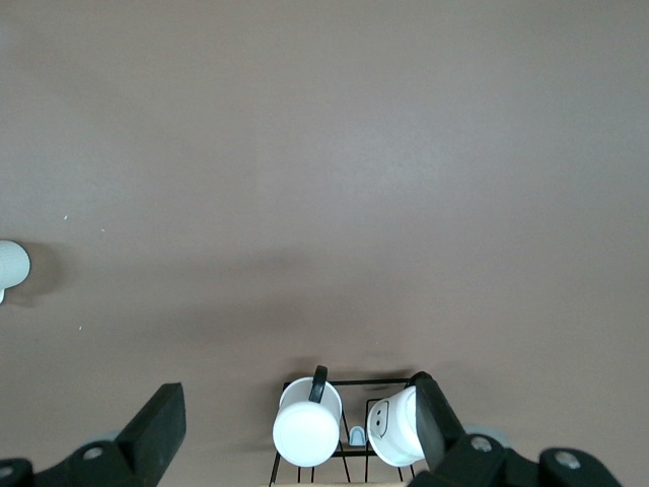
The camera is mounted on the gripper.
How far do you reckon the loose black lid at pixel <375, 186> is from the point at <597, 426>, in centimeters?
I'd need a view that shows the loose black lid, and this one doesn't.
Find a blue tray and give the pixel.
I can't tell, because I don't see any blue tray.
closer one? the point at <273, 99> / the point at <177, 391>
Looking at the point at <273, 99> and the point at <177, 391>, the camera sits closer to the point at <177, 391>.
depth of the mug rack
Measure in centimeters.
The mug rack appears at a camera distance of 59.2 centimetres.
